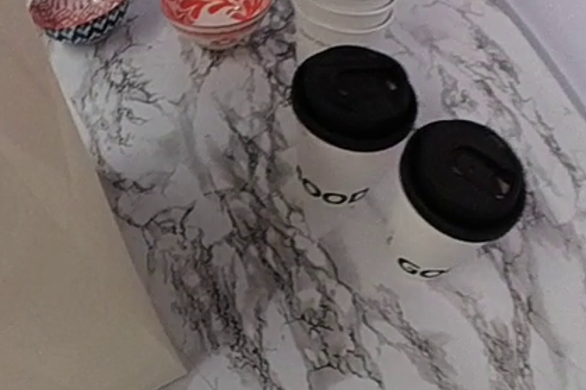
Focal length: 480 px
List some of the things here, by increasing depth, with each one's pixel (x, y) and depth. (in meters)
- black round object: [462, 178], 0.271 m
- paper cup with black lid: [354, 106], 0.295 m
- black round object: [351, 98], 0.299 m

